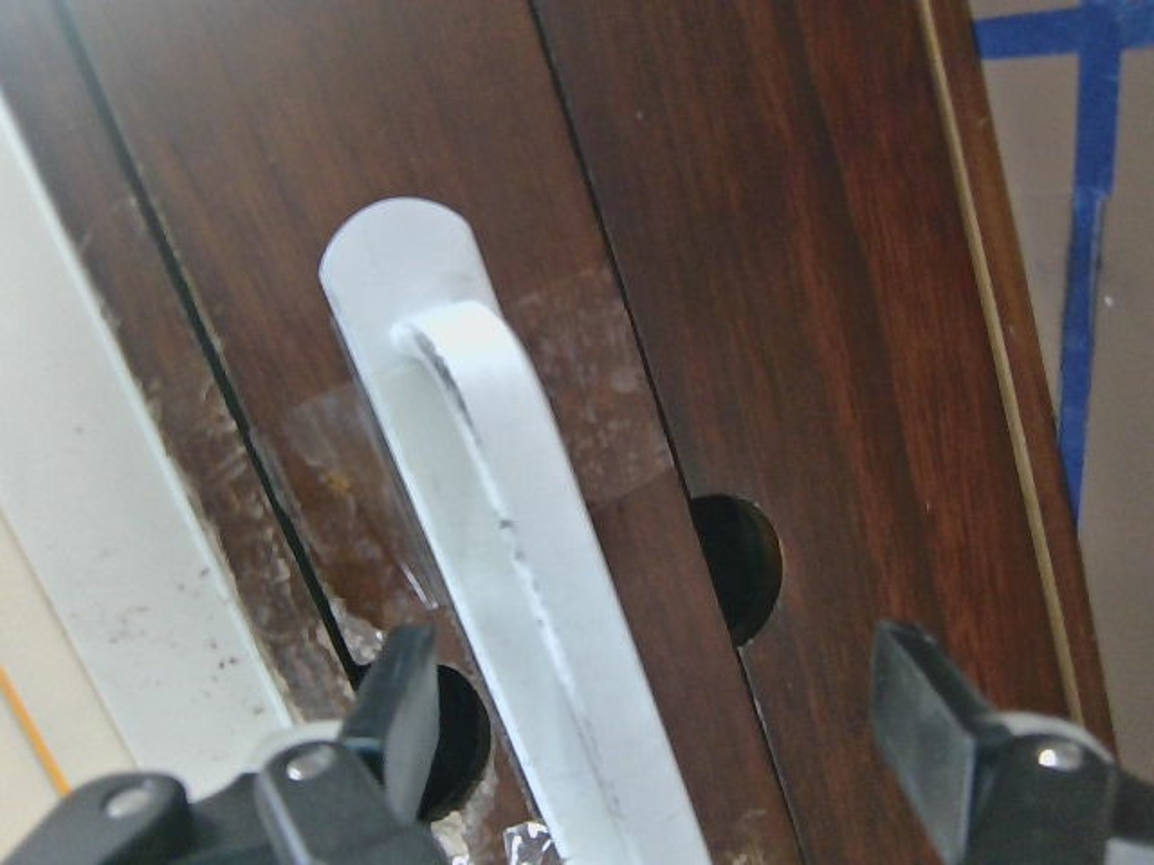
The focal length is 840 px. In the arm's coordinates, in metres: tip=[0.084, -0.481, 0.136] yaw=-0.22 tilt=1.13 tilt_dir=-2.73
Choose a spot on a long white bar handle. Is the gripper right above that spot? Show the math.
Long white bar handle: at (446, 373)
Going straight down, the gripper lands at: (1128, 382)
Error right in the image ≈ -0.031 m
Error up in the image ≈ 0.051 m
Image right, in the arm's axes = (cos(yaw), sin(yaw)) = (cos(-0.22), sin(-0.22)) = (0.976, -0.218)
Image up, in the arm's axes = (-sin(yaw), cos(yaw)) = (0.218, 0.976)
Move = error right · image right + error up · image up = -0.031 · (0.976, -0.218) + 0.051 · (0.218, 0.976) = (-0.019, 0.057) m
Goal = tip + move = (0.084, -0.481) + (-0.019, 0.057) = (0.065, -0.424) m
Length of the move = √((-0.019)² + 0.057²) = 0.060 m
Lined up (within 0.02 m)? 0.060 ≥ 0.02, so no
